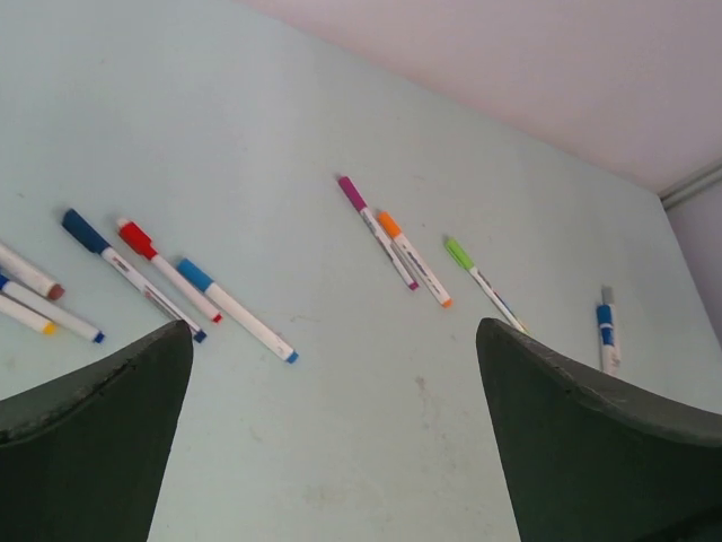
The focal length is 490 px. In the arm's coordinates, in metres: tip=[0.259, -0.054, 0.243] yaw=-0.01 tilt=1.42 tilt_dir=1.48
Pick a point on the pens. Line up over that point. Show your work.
Pens: pixel (138, 280)
Spot straight below the gripper: (180, 450)
Error right in the picture: about -0.051 m
Error up in the picture: about 0.116 m
Picture right, in the arm's axes = (cos(yaw), sin(yaw)) = (cos(-0.01), sin(-0.01)) = (1.000, -0.010)
Picture up, in the arm's axes = (-sin(yaw), cos(yaw)) = (0.010, 1.000)
Move = error right * picture right + error up * picture up = -0.051 * (1.000, -0.010) + 0.116 * (0.010, 1.000) = (-0.050, 0.117) m
Target = tip + move = (0.259, -0.054) + (-0.050, 0.117) = (0.209, 0.063) m
Distance to move = sqrt((-0.050)^2 + 0.117^2) = 0.127 m
Already lined up (within 0.02 m)? 0.127 >= 0.02, so no
